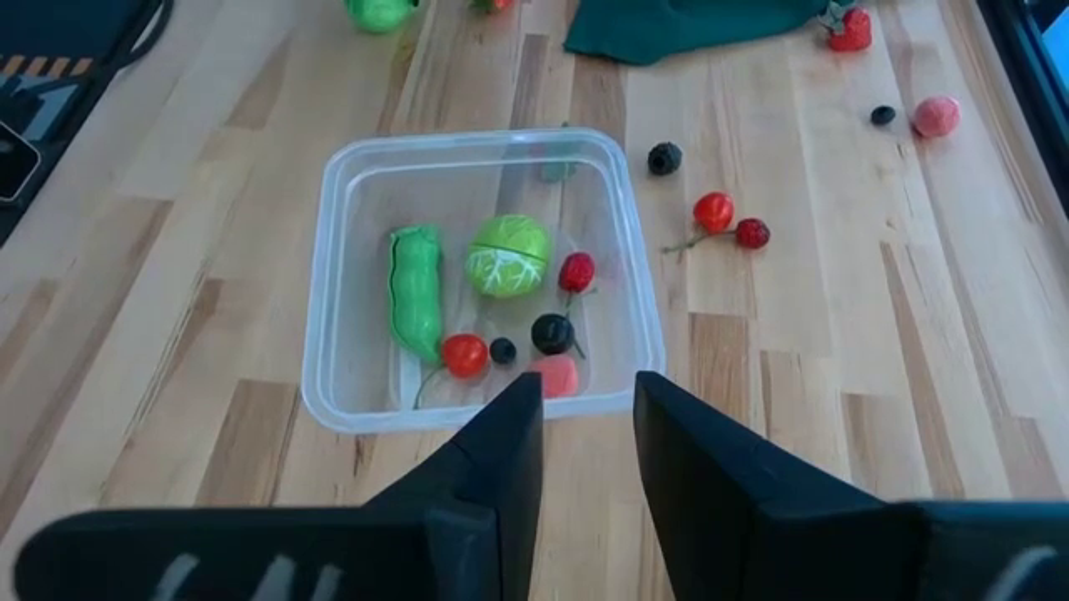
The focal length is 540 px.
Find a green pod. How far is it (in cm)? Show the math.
Position in the image: (415, 292)
Edge pixels: (413, 226), (417, 356)
Span in the image = sqrt((417 - 413)^2 + (356 - 226)^2) = 130 px
Real span: about 8.0 cm
Depth = focal length * real span / span in the image = 540 * 8.0 / 130 = 33.2 cm
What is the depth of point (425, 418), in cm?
25.8
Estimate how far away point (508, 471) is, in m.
0.07
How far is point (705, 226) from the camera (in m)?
0.36
